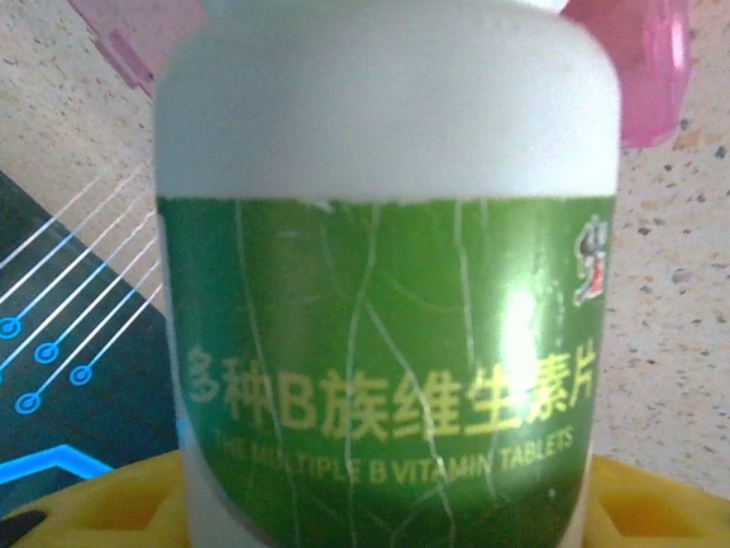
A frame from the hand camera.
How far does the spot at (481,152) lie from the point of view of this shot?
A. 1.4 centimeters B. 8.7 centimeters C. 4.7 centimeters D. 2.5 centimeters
C.
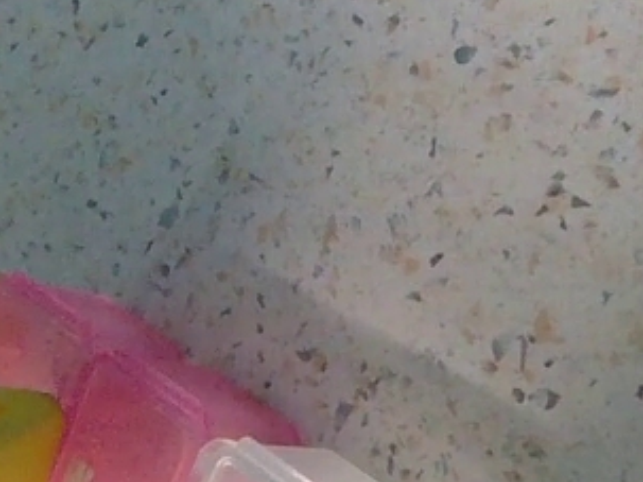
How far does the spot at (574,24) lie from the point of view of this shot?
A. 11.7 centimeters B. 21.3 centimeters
A.
